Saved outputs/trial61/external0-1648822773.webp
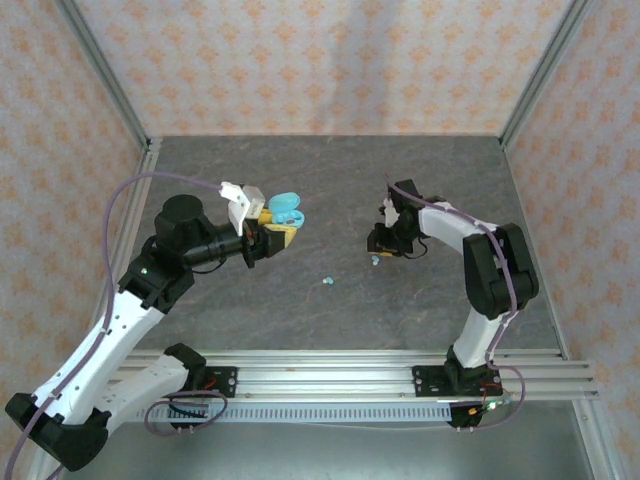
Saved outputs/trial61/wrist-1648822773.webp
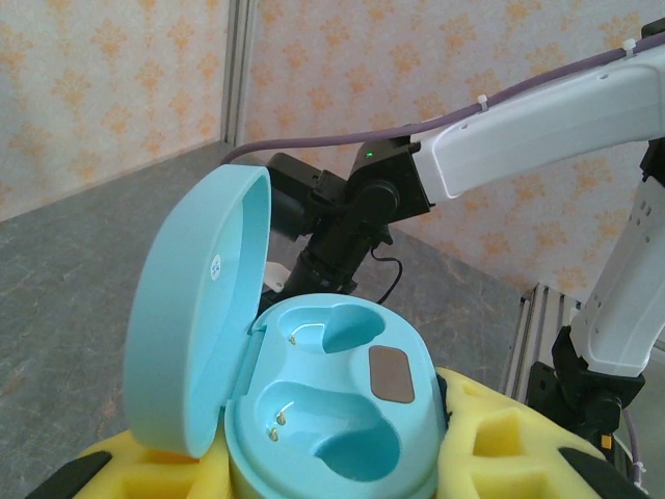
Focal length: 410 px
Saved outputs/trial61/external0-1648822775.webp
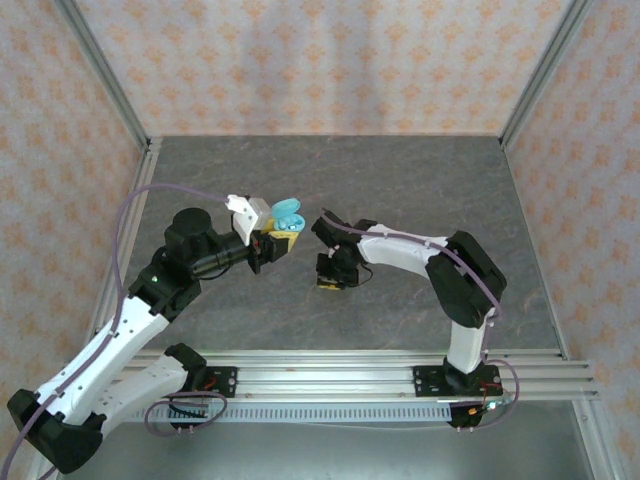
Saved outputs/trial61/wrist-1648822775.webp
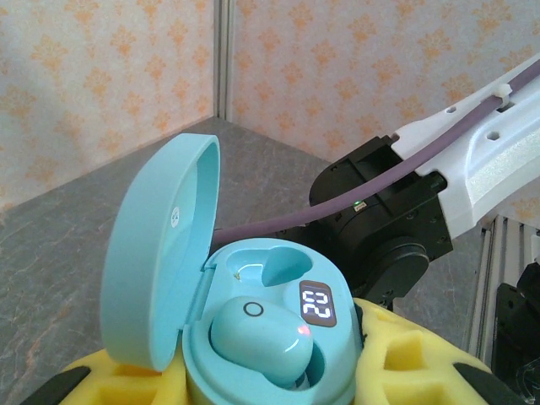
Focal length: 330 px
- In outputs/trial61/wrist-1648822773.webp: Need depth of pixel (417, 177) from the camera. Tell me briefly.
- Roughly 12.8 inches.
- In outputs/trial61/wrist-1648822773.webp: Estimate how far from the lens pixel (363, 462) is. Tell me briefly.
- 2.8 inches, roughly.
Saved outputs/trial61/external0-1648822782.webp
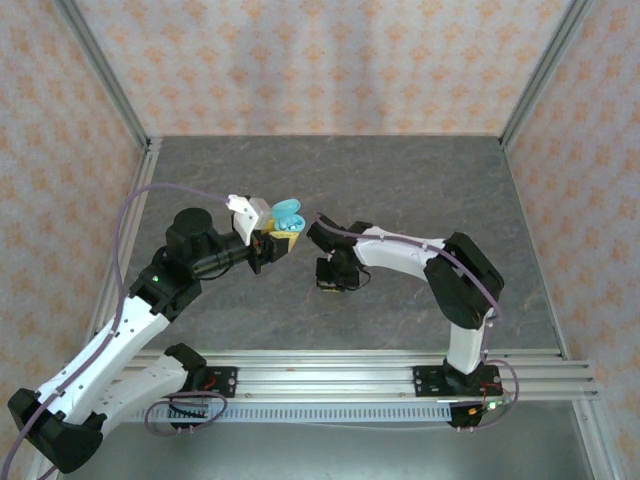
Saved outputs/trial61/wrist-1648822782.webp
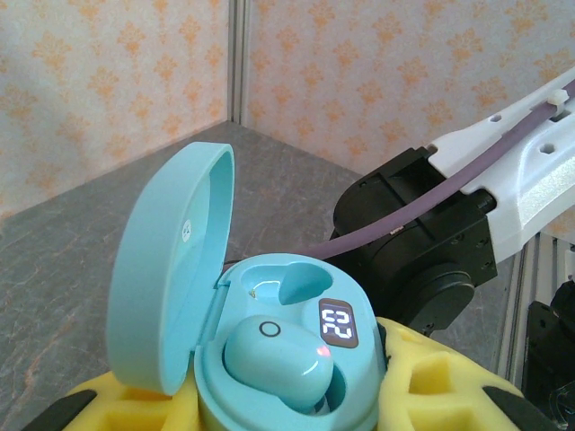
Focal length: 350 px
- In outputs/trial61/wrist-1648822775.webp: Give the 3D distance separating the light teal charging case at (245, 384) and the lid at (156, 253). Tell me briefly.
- Somewhere around 1.2 inches.
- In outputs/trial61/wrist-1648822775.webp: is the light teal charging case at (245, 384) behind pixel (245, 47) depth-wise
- Nope
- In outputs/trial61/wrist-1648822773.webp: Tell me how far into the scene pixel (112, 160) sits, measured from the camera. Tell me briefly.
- I'd estimate 28.1 inches.
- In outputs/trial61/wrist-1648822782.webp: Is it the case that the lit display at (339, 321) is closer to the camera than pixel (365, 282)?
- Yep
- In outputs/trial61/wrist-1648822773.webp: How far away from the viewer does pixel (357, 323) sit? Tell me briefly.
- Depth: 4.0 inches.
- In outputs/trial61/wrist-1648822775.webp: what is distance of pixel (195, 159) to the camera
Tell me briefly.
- 2.7 inches, roughly.
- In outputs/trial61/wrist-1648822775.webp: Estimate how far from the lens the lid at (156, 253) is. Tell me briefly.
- 1.9 inches.
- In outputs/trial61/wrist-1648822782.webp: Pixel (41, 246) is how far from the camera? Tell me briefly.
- Depth: 20.3 inches.
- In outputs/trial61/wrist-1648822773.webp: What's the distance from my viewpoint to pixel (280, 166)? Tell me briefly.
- 14.3 inches, roughly.
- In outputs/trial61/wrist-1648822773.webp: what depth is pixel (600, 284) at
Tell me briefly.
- Around 15.9 inches.
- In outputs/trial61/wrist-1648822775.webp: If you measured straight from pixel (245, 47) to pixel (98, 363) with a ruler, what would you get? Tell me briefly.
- Straight line: 34.2 inches.
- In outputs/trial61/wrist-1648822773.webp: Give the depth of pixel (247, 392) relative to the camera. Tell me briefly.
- 2.8 inches.
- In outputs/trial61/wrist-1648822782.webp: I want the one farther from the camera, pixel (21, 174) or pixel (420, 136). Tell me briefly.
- Pixel (420, 136) is more distant.
